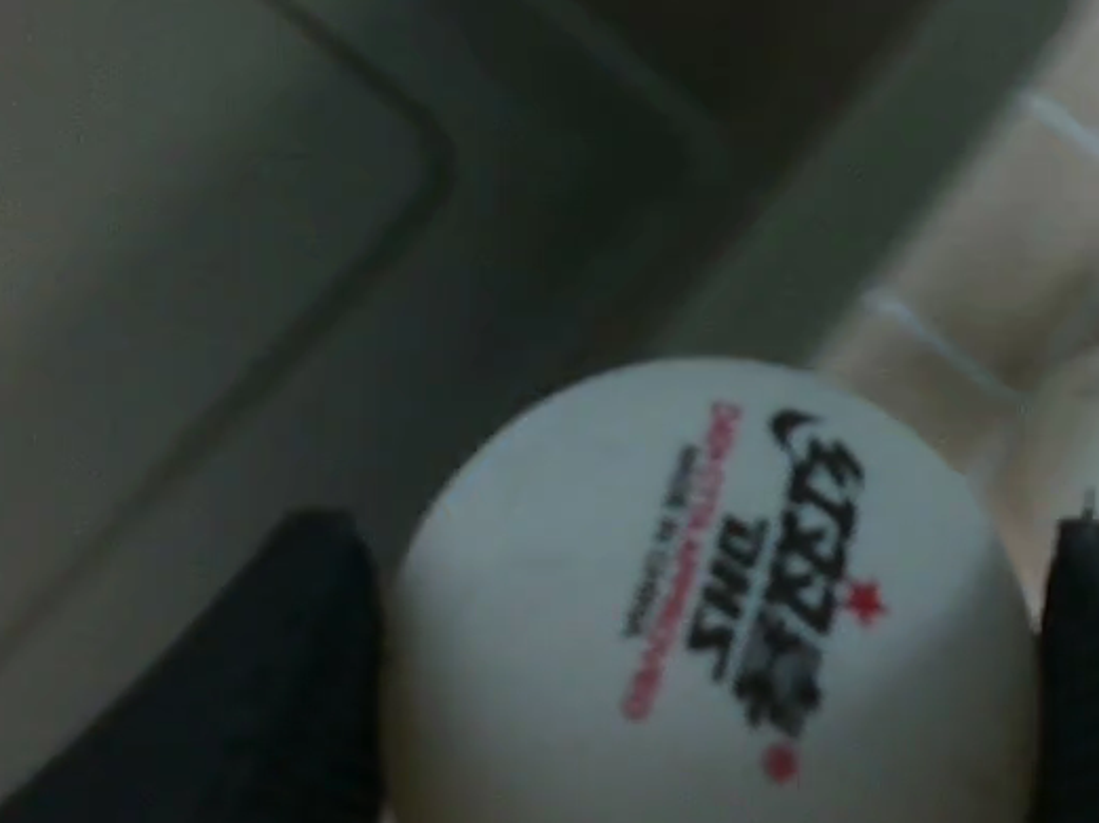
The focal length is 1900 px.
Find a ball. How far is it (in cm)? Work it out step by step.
Location: (714, 674)
Edges: (391, 641), (1032, 641)
Size in pixels = 1032 - 391 = 641 px
Physical size ~ 3.6 cm
Depth = focal length * physical size / size in pixels = 1900 * 3.6 / 641 = 10.7 cm
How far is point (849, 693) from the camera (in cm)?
9.9
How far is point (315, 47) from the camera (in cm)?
29.8
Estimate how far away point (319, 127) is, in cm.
29.3
